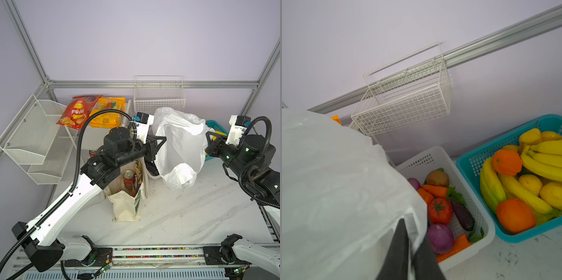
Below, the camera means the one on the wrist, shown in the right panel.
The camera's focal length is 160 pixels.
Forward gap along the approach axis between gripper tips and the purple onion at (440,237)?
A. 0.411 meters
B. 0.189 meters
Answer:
B
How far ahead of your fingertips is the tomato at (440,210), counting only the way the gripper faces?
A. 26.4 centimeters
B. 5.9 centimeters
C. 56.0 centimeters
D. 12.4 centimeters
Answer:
A
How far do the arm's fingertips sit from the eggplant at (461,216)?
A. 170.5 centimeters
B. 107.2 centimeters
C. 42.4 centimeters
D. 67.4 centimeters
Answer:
C
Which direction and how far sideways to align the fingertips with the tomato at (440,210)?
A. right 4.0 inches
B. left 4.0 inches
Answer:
A
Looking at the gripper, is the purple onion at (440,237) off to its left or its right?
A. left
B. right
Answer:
B
